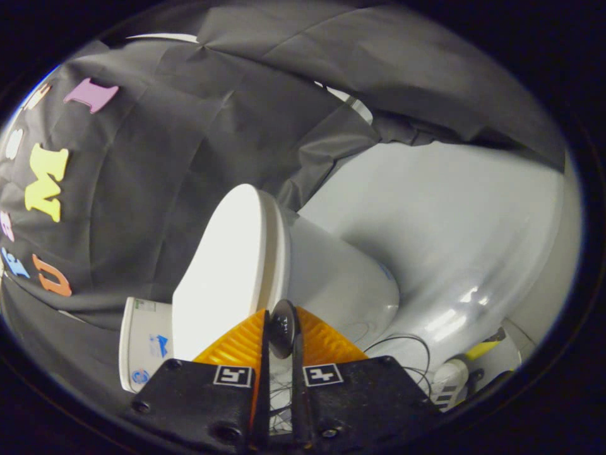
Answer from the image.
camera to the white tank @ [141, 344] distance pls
The white tank @ [141, 344] has a depth from the camera of 11.5 in.
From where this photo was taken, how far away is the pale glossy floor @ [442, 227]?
The image puts the pale glossy floor @ [442, 227] at a depth of 16.0 in.
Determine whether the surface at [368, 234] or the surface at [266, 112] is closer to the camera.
Between the surface at [368, 234] and the surface at [266, 112], the one closer to the camera is the surface at [368, 234].
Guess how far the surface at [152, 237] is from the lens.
The camera's distance to the surface at [152, 237] comes out to 31.5 in.
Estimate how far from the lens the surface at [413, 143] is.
The distance from the camera to the surface at [413, 143] is 21.5 in.
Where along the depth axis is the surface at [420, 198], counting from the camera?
The distance from the camera to the surface at [420, 198] is 19.6 in.
